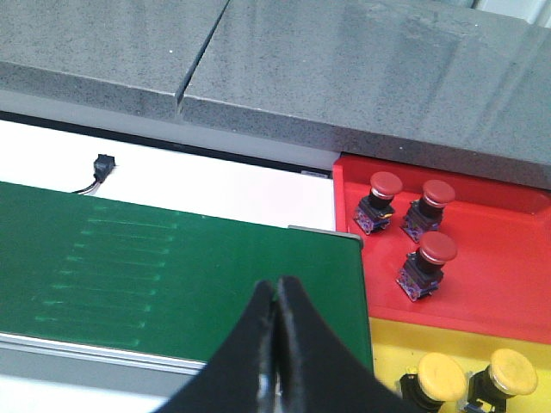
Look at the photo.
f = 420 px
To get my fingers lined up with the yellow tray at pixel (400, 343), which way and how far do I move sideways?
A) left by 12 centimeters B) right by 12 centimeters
B
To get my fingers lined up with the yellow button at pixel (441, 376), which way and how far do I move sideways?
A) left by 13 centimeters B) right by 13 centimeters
B
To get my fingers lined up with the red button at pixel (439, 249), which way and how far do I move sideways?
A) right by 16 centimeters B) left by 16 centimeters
A
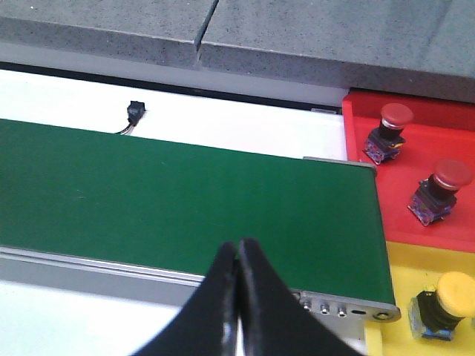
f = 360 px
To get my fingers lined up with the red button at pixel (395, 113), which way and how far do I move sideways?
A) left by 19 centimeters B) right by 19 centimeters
B
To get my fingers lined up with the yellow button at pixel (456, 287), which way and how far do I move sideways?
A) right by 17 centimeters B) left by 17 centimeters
A
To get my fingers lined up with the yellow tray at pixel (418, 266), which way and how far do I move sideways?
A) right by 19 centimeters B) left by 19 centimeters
A
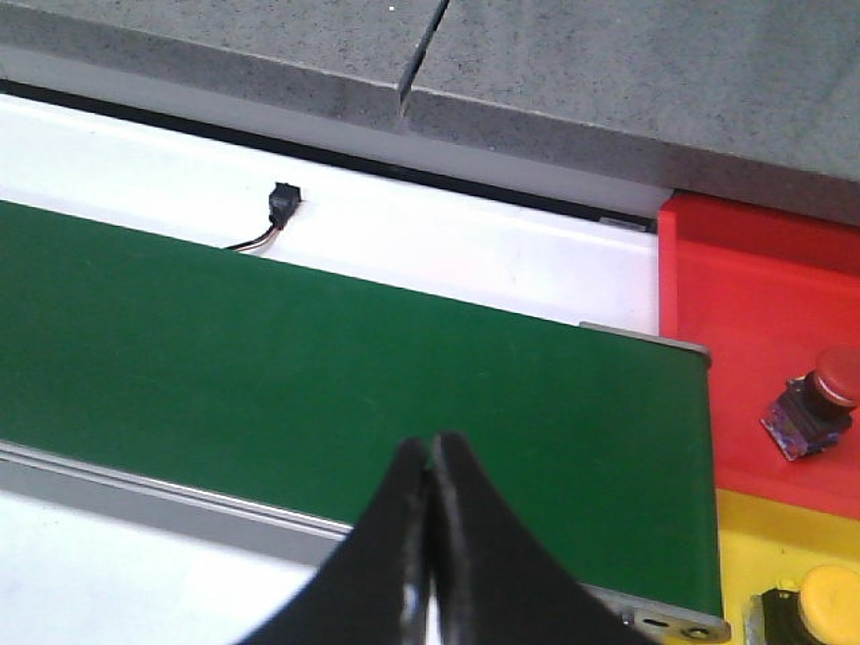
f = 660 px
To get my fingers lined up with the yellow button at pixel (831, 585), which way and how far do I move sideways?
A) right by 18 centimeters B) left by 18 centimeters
A
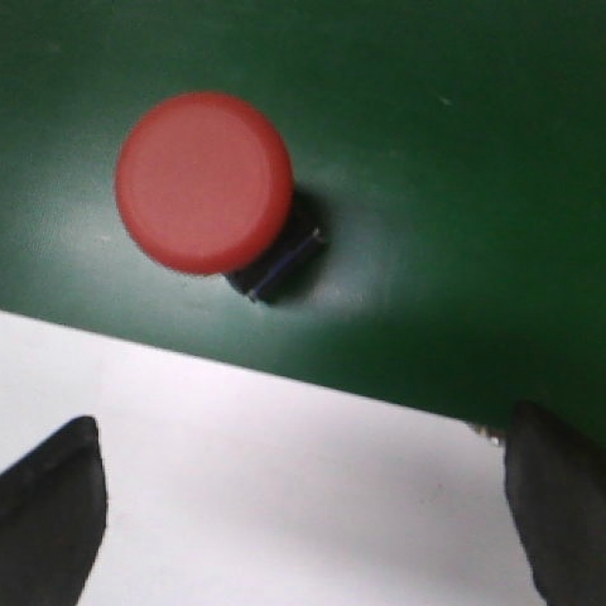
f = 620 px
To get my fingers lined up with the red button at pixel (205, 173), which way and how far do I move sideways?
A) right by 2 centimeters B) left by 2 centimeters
B
